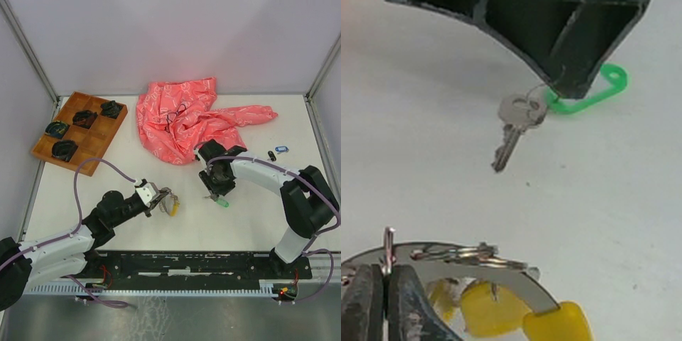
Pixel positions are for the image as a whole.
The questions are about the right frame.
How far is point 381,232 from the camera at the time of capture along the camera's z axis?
0.30 meters

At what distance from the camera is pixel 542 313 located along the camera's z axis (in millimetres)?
168

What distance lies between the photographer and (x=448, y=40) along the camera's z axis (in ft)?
1.24

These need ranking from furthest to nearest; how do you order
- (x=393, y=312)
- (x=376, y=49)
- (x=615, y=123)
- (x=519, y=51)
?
(x=376, y=49) > (x=615, y=123) > (x=519, y=51) > (x=393, y=312)

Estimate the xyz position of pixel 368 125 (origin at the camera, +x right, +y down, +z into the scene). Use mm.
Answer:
(-80, -26, 339)

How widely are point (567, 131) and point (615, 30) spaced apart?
82 mm

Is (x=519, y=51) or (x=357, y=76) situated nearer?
(x=519, y=51)

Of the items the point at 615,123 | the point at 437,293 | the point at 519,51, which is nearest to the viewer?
the point at 437,293

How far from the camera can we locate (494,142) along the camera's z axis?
332 mm

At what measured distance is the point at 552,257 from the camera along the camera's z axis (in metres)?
0.29

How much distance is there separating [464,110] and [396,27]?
0.273 ft

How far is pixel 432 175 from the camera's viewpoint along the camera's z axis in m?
0.32

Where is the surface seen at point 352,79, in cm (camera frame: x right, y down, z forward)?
(-9.5, -5.5, 35.9)

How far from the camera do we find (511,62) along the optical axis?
365 millimetres

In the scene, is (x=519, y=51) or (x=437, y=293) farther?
(x=519, y=51)

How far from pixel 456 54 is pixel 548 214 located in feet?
0.40

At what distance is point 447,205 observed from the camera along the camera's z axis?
0.31 meters

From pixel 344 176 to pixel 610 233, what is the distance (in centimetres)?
13.7

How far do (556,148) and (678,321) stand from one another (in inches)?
4.11

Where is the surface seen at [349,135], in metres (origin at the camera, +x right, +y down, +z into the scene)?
(-0.090, -0.020, 0.334)

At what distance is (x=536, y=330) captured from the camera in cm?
17.3

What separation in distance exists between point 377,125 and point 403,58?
5.2cm

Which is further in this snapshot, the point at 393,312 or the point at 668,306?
the point at 668,306
